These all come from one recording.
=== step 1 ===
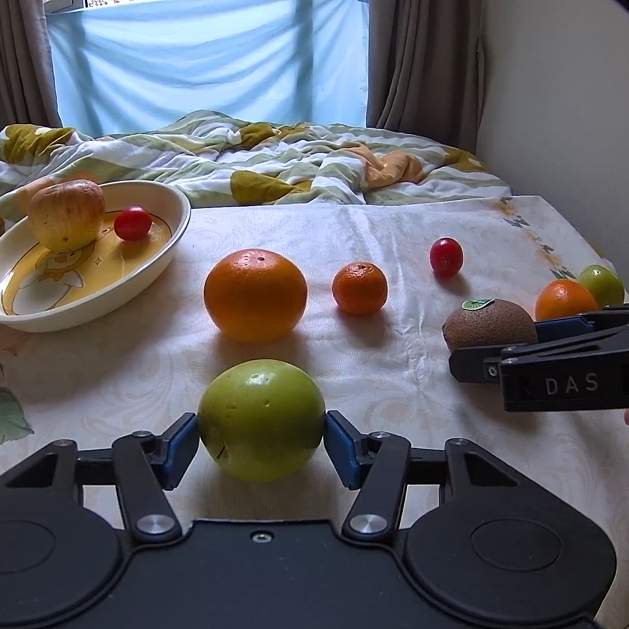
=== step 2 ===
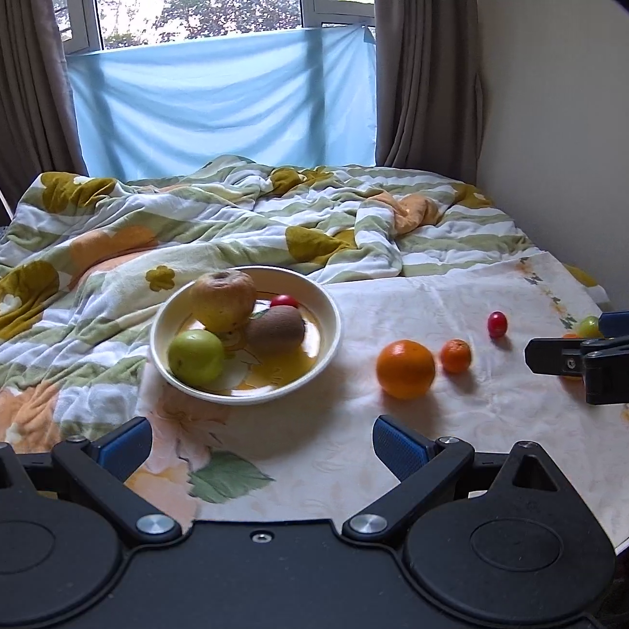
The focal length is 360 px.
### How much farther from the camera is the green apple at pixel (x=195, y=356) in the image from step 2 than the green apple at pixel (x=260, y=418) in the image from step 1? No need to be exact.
19 cm

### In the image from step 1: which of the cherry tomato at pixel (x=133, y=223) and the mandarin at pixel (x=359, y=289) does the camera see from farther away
The cherry tomato

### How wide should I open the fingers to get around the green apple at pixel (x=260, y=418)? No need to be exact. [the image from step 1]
5 cm

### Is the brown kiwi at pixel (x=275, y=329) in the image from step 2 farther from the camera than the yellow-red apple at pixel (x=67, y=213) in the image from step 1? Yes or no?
Yes

